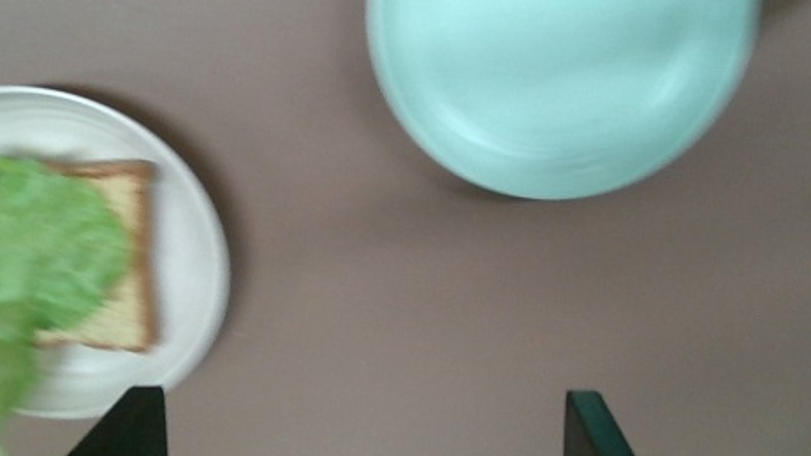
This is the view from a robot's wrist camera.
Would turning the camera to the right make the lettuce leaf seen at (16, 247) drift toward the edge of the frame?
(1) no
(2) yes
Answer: (2)
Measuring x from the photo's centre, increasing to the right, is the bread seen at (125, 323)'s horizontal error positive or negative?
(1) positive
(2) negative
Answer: (2)
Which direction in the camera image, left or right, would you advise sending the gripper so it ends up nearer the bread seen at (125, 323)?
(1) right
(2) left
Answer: (2)
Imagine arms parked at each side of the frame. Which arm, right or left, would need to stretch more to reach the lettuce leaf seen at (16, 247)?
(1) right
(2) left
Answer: (1)
